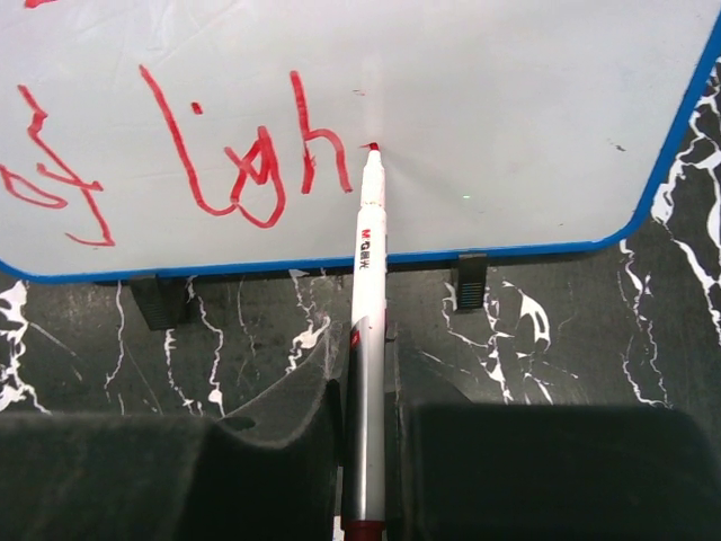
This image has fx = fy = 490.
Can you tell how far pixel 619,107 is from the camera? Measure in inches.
6.4 inches.
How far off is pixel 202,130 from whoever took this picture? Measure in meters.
0.178 meters.
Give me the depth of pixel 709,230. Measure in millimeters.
236 millimeters.
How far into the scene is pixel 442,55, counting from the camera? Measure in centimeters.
15.2 centimeters.
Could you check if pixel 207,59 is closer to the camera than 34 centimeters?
Yes.
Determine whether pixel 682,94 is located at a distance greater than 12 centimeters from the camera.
Yes.
